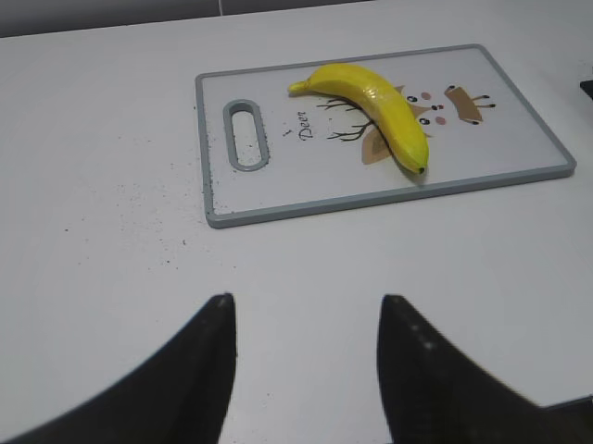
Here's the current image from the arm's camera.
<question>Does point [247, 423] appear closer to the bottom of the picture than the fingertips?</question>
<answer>Yes.</answer>
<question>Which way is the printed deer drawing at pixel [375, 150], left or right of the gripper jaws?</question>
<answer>Right.</answer>
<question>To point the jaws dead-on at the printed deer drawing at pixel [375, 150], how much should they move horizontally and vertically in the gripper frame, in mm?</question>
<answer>73 mm to the right / 32 mm down.</answer>
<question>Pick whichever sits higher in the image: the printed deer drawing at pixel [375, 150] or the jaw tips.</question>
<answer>The printed deer drawing at pixel [375, 150].</answer>
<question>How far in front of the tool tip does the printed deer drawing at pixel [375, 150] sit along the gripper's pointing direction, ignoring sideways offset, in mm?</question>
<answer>Approximately 349 mm.</answer>
